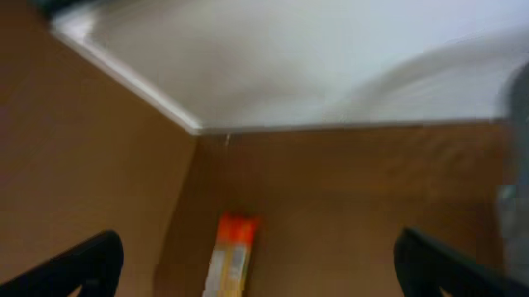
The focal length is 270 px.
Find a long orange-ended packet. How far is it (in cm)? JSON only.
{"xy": [231, 256], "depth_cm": 53.3}
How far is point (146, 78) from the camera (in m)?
0.606
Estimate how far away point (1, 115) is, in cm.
40.9
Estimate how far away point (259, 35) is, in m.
0.415
